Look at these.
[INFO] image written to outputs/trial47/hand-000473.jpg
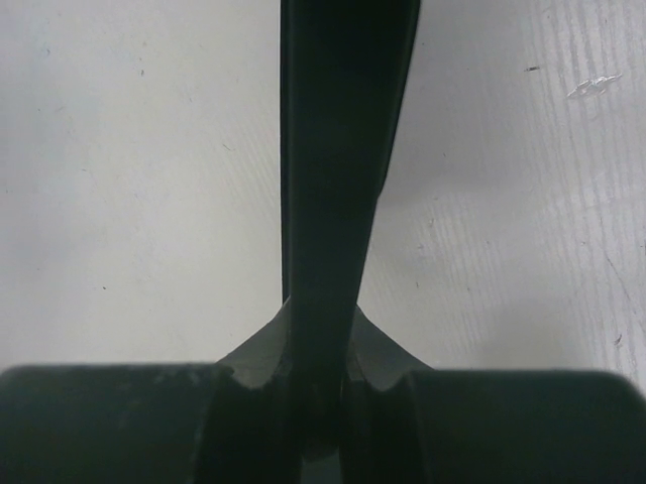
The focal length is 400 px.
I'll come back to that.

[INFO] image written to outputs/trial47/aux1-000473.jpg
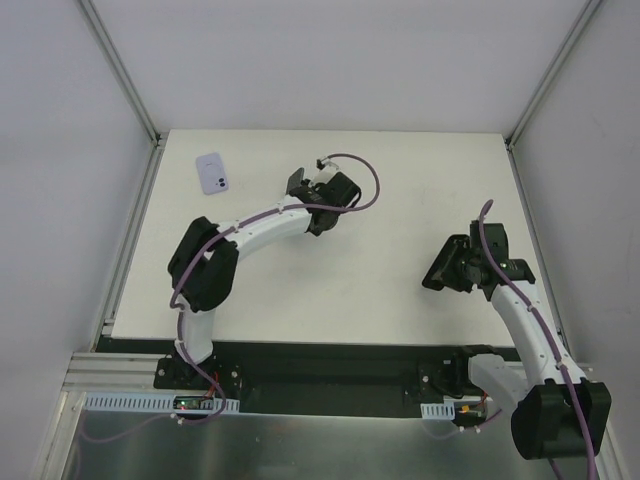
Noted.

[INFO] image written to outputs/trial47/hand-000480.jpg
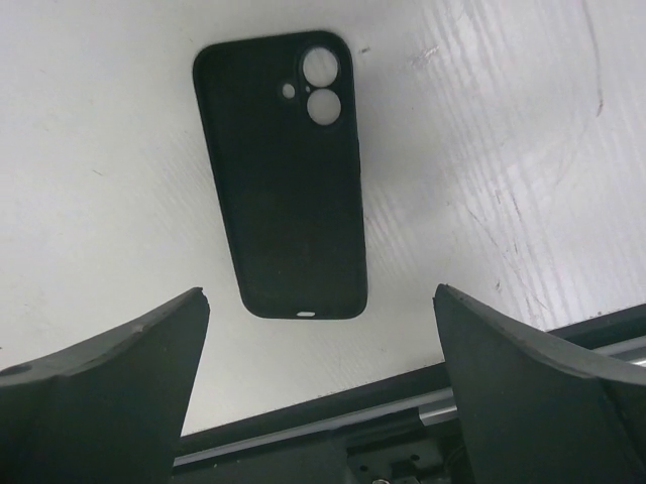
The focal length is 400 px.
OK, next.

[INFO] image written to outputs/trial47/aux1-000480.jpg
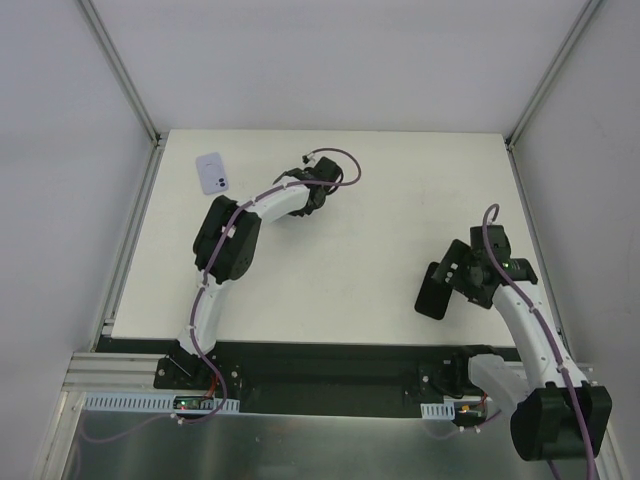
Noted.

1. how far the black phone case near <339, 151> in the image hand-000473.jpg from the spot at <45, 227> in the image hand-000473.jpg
14.5 inches
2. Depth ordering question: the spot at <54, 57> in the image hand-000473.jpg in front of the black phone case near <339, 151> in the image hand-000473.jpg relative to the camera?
no
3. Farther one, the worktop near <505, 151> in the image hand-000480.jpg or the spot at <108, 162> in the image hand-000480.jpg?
the spot at <108, 162> in the image hand-000480.jpg
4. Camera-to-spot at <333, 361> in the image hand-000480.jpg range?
10.2 inches
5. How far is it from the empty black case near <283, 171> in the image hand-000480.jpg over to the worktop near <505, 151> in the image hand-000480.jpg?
4.3 inches
